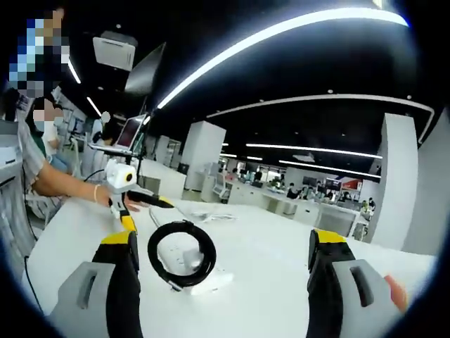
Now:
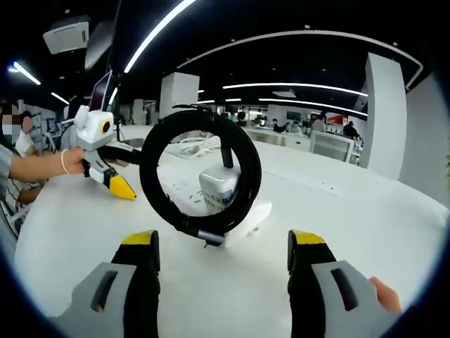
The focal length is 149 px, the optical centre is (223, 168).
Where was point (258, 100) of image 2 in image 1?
[278, 161]
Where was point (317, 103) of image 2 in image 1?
[334, 168]
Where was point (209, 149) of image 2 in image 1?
[215, 218]
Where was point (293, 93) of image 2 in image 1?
[312, 157]
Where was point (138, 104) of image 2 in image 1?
[164, 141]
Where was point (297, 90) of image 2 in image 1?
[316, 155]
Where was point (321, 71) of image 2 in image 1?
[341, 136]
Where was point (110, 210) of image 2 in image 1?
hidden
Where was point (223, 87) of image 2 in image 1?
[246, 144]
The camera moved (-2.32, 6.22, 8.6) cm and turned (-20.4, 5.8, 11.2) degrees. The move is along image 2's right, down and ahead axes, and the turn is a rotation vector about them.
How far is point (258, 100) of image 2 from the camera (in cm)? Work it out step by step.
Match in image 1: (278, 161)
Lens distortion: too large to triangulate
Depth by eye ≈ 463.7 cm
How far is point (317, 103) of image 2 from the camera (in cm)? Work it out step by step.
Match in image 1: (334, 168)
Lens distortion: too large to triangulate
Depth by eye ≈ 411.6 cm
